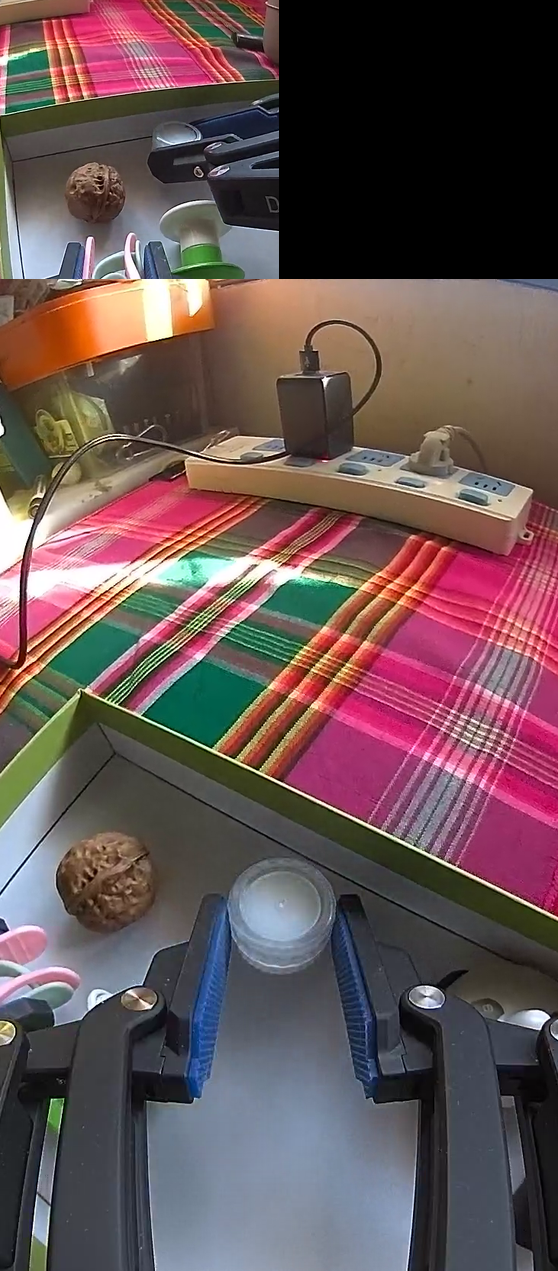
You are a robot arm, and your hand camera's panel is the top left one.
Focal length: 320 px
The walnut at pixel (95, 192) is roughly 1.1 inches across.
